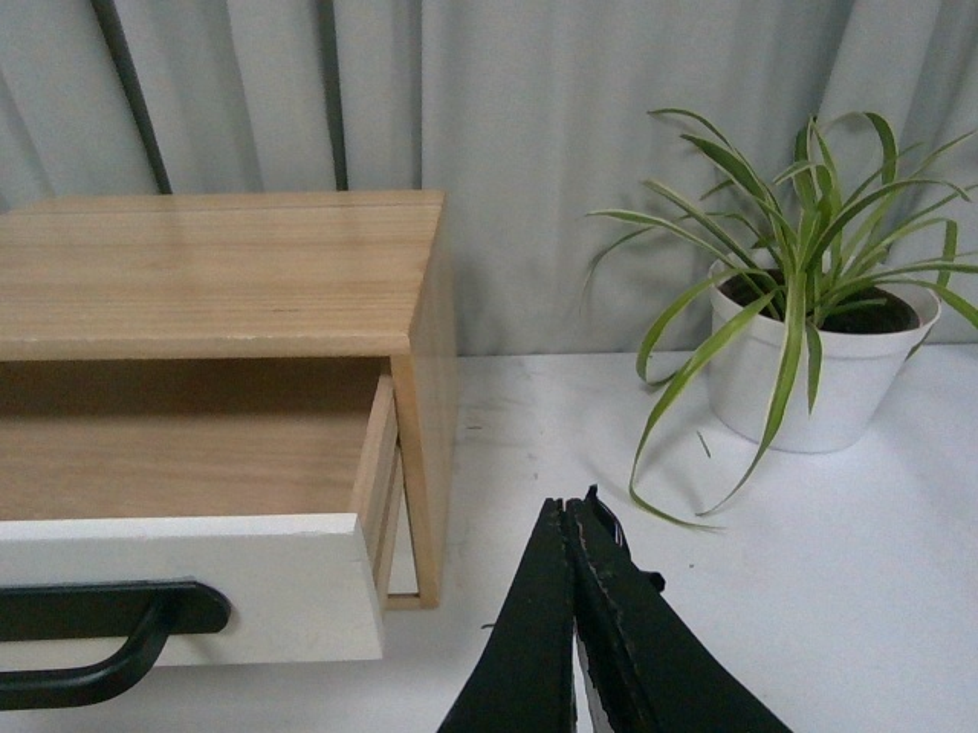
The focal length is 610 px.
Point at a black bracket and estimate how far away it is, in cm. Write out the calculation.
Position in the image: (141, 611)
Edges: (112, 583), (116, 696)
Span in pixels = √((116 − 112)² + (696 − 583)²) = 113 px
Real span ≈ 3.7 cm
Distance from the camera = focal length × real span ÷ span in pixels = 610 × 3.7 ÷ 113 = 20.0 cm
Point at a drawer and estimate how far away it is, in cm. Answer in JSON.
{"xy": [242, 477], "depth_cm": 33.3}
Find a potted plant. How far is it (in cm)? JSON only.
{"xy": [803, 286], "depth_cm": 45.4}
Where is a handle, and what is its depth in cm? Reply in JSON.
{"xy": [97, 683], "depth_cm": 19.4}
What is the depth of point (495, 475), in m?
0.53
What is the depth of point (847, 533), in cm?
46.6
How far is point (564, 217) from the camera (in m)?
0.60
